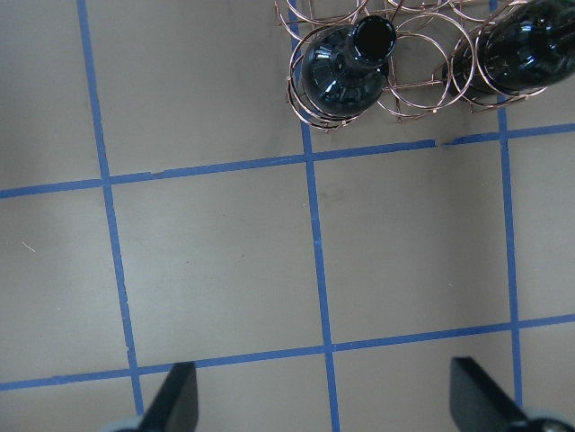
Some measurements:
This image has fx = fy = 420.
Prompt: Between the surface at (27, 98) and the surface at (447, 179), what's the distance, in millimetres? Number only.
Response: 511

Prompt: Distance of the surface at (86, 117) relative to the surface at (361, 355), in millimetres? Number only.
Response: 444

Prompt: How far off is the surface at (492, 150) from the surface at (43, 52), in millimetres? Number only.
Response: 546

Prompt: At what distance from the camera does the surface at (86, 117) appear, in millimetres? Number only.
Response: 490

Prompt: Tell me the distance between the camera and the surface at (27, 98). In millimetres, please. Number only.
Response: 486

Prompt: I'm trying to figure out if the surface at (548, 29) or the surface at (492, 150) is closer to the camera. Which?
Response: surface at (548, 29)

